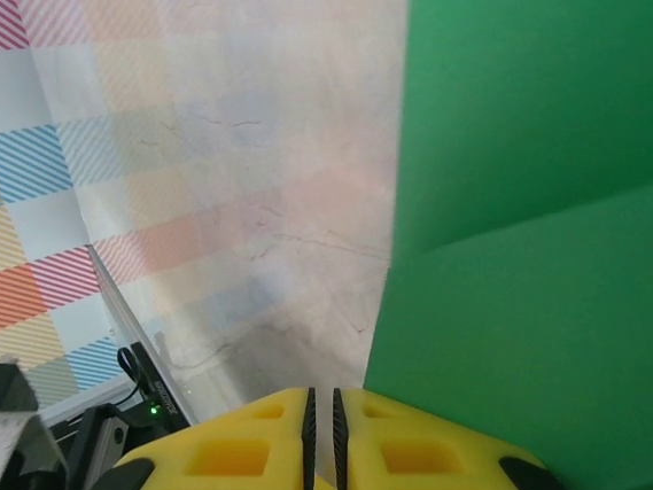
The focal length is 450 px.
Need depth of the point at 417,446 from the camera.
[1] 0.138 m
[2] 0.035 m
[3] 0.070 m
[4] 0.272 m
[3] 0.070 m
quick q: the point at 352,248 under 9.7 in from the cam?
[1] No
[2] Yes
[2] Yes
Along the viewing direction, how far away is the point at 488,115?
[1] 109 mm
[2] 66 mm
[2] 66 mm
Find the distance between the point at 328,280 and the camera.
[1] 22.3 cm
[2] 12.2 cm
[2] 12.2 cm
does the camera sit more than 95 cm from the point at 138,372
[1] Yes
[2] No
[2] No
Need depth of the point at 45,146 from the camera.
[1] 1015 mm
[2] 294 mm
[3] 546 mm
[3] 546 mm
